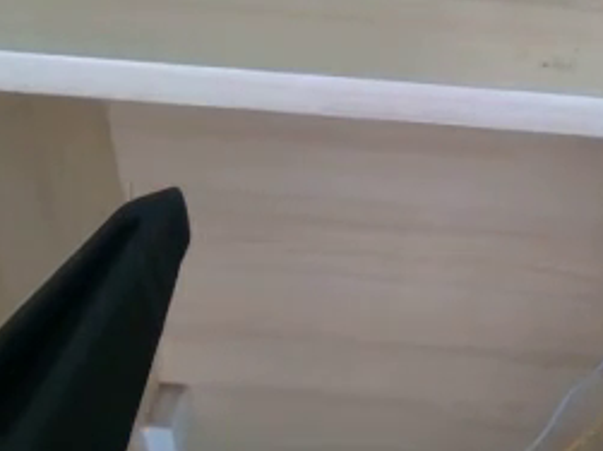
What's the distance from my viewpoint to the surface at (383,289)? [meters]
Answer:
Approximately 0.97 m
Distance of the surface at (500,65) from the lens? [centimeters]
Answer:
Approximately 33 cm
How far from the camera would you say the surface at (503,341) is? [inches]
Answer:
Approximately 39 in
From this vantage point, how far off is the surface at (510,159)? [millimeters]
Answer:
Approximately 832 mm
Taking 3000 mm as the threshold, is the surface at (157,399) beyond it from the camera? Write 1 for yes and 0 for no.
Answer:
0
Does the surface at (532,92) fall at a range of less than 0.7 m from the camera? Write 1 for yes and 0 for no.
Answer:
1
